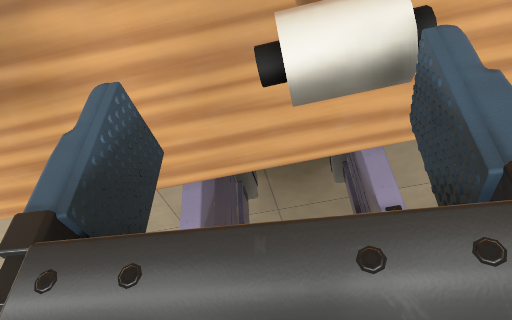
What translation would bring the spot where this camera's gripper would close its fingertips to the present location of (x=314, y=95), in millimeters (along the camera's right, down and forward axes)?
(16, -3, 6)

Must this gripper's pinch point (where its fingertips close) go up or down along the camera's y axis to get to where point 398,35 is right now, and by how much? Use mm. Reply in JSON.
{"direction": "up", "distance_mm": 20}

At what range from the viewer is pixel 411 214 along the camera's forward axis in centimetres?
6.4

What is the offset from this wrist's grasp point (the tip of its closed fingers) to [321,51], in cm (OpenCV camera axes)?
(1.7, -1.6, -0.5)

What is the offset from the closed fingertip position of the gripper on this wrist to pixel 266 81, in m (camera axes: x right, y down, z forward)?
(-0.001, -0.009, 0.011)

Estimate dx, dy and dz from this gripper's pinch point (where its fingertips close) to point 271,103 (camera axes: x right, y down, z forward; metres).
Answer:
(0.018, -0.062, 0.414)

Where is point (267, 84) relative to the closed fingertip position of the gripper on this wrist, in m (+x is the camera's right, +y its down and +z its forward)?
(-0.001, -0.009, 0.014)

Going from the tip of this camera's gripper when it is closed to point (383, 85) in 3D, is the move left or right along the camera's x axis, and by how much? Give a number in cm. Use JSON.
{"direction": "right", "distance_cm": 4.2}

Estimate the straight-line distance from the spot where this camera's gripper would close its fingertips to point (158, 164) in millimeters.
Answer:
51

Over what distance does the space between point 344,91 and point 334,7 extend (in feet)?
0.10

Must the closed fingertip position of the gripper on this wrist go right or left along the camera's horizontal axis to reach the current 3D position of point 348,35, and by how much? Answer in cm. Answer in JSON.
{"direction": "right", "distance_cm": 2.6}

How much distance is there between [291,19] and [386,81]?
0.132 ft

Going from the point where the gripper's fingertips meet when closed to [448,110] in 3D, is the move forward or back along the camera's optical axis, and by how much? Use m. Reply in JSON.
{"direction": "back", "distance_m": 0.037}

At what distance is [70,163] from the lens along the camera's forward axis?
0.333 ft

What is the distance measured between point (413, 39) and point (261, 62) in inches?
2.04

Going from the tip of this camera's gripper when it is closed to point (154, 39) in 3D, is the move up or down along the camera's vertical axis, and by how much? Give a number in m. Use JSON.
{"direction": "up", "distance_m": 0.126}

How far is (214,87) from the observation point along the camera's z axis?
51.5 centimetres

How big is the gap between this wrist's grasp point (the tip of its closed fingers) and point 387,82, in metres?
0.04

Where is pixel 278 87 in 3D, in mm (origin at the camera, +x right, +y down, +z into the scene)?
(32, -101, 521)

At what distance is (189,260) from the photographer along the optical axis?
6.8 cm
